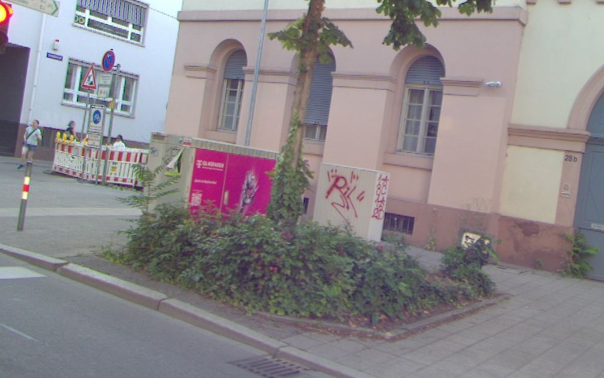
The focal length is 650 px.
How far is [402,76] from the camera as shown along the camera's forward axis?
43.6ft

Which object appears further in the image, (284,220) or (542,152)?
(542,152)

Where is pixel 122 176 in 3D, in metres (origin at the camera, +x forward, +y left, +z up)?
(18.68, 4.86, 0.34)

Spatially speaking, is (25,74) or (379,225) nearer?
(379,225)

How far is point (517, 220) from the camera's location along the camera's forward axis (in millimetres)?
11653

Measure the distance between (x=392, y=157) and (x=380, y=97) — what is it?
121 centimetres

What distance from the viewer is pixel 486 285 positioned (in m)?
8.71

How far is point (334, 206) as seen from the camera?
412 inches

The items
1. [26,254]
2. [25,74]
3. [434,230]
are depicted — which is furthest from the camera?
[25,74]

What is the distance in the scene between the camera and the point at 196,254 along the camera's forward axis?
7.21 meters

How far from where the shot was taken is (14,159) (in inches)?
998

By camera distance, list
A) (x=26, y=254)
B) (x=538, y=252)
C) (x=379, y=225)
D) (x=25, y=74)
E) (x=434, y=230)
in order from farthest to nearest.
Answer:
(x=25, y=74) > (x=434, y=230) > (x=538, y=252) > (x=379, y=225) > (x=26, y=254)

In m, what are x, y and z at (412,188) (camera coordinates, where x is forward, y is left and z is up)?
(12.95, -2.26, 0.01)

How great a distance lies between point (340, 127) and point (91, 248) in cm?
645

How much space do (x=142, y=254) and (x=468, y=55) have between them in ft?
23.7

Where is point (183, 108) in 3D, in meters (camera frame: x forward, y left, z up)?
(16.96, 2.95, 1.96)

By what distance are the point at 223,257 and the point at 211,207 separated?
5.77 ft

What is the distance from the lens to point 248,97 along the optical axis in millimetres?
15568

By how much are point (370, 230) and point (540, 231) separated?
3.55 meters

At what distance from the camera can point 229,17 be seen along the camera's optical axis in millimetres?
16047

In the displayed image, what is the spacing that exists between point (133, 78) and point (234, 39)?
1482 cm

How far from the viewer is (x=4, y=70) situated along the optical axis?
27.0 metres

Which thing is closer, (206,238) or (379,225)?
(206,238)
